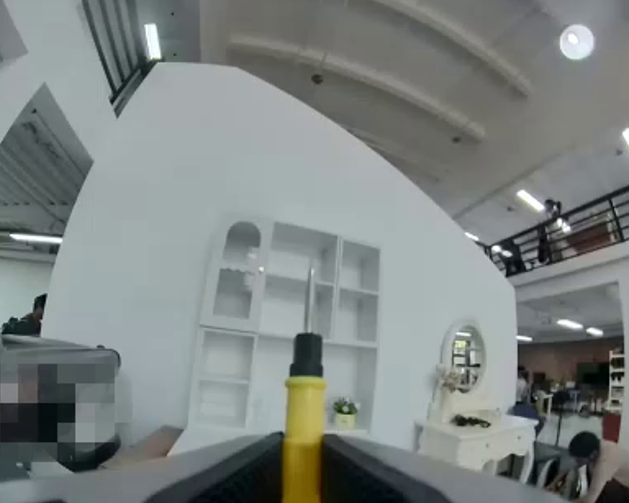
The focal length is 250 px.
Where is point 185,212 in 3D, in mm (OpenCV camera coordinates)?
(-806, -275, 1486)

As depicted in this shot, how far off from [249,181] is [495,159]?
5.475 m

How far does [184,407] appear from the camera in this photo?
1066 mm

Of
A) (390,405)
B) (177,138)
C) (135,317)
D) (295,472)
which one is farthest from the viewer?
(177,138)

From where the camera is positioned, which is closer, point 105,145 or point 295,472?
point 295,472

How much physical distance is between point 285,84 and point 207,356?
490.6 centimetres

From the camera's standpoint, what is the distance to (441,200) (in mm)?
5982

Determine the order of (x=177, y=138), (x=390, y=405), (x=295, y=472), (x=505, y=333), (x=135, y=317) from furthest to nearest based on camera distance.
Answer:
1. (x=505, y=333)
2. (x=177, y=138)
3. (x=390, y=405)
4. (x=135, y=317)
5. (x=295, y=472)

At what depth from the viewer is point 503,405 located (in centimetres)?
171.7

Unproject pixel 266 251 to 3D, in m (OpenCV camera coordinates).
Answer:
(-0.254, -0.004, 1.300)

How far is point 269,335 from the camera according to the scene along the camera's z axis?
3.828 ft

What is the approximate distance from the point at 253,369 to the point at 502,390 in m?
2.331

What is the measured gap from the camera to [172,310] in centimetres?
124.9

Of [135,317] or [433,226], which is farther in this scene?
[433,226]

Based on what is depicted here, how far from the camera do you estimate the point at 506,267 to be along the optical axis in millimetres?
4357

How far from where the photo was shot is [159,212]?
1437mm

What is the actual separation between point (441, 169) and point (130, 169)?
6200mm

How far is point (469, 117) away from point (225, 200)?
18.917 feet

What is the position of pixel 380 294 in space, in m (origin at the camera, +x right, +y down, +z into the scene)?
(0.397, 0.244, 1.428)

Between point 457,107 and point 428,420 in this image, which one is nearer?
point 428,420

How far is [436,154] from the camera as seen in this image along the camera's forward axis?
17.792 feet

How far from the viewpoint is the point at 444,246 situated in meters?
2.087

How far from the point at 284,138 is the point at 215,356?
1669mm
